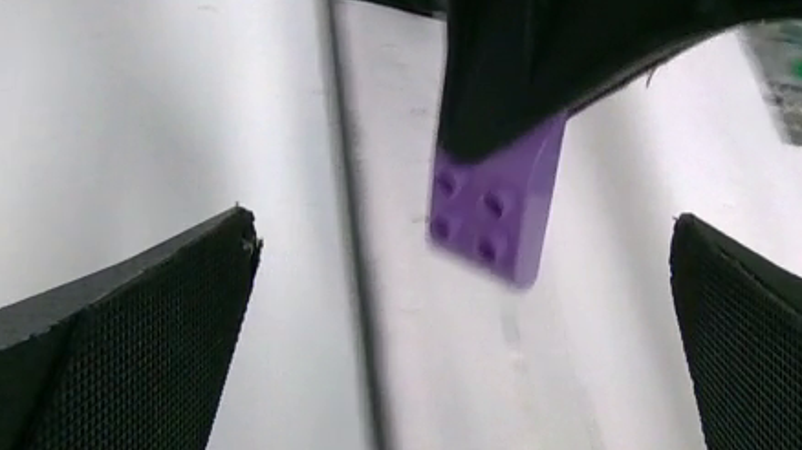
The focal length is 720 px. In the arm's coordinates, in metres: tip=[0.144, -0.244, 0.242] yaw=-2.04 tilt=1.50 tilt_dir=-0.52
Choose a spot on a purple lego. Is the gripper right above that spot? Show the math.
Purple lego: pixel (493, 203)
Going straight down, the gripper lands at: (191, 436)
Offset right in the image ~ 0.026 m
Offset up in the image ~ 0.026 m
Image right, in the arm's axes = (cos(yaw), sin(yaw)) = (cos(-2.04), sin(-2.04)) = (-0.452, -0.892)
Image up, in the arm's axes = (-sin(yaw), cos(yaw)) = (0.892, -0.452)
Move = offset right * image right + offset up * image up = 0.026 * (-0.452, -0.892) + 0.026 * (0.892, -0.452) = (0.011, -0.035) m
Goal = tip + move = (0.144, -0.244) + (0.011, -0.035) = (0.155, -0.279) m
Length of the move = sqrt(0.011**2 + (-0.035)**2) = 0.037 m
Lined up (within 0.02 m)? 0.037 >= 0.02, so no
